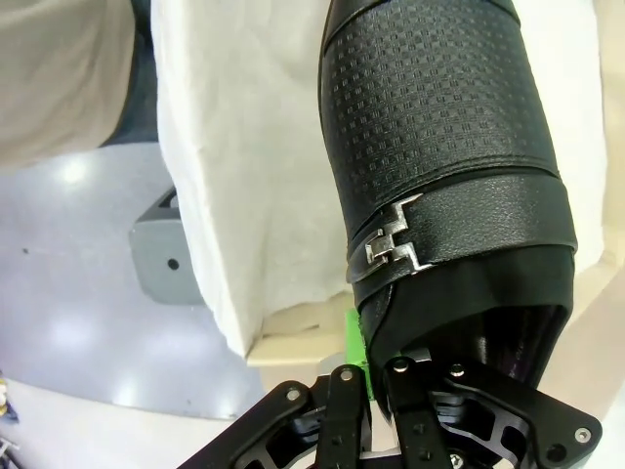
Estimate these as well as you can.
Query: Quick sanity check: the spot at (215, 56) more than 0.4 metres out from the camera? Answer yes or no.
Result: no
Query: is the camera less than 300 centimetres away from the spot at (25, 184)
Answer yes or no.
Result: yes
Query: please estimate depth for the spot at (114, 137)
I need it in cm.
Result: ~45.5 centimetres
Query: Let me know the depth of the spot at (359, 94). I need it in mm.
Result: ~123 millimetres
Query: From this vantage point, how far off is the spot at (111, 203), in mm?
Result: ~1335 millimetres
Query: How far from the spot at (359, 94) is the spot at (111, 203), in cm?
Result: ~149.9 centimetres
